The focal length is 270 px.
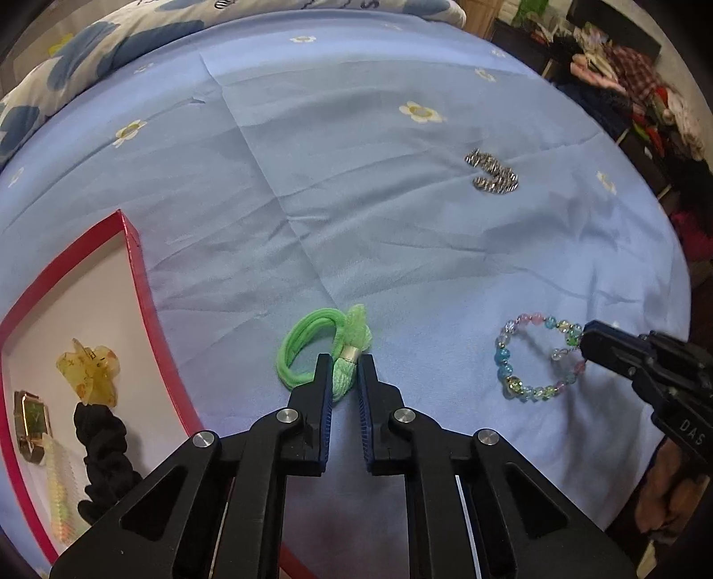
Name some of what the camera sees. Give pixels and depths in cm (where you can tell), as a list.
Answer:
- blue bed sheet (401, 249): 16.5 cm
- pale beaded strand (59, 499)
- red tray (143, 285): 12.7 cm
- green hair tie (324, 350)
- black scrunchie (104, 454)
- gold watch (32, 418)

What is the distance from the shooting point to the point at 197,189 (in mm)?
171

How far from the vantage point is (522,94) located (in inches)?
13.33

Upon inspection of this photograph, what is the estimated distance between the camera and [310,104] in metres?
0.22

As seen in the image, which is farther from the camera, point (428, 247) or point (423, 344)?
point (428, 247)

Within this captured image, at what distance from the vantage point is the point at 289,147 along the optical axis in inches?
7.60

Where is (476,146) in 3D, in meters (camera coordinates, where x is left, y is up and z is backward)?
(-0.134, 0.149, -0.227)

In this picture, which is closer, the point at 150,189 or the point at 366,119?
the point at 150,189

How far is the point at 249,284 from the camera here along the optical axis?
0.15 m

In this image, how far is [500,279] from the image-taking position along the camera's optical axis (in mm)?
162

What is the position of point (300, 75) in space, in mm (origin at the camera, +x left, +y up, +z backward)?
(52, 263, -252)

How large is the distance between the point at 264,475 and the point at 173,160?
0.24m

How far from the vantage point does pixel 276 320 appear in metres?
0.14

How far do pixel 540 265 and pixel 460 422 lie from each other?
134 millimetres

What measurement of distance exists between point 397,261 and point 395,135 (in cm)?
13.5

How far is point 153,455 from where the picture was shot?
0.330 feet

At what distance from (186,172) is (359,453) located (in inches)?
8.91

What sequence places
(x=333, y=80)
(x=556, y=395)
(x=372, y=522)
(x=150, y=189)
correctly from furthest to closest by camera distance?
(x=333, y=80) > (x=150, y=189) > (x=556, y=395) > (x=372, y=522)
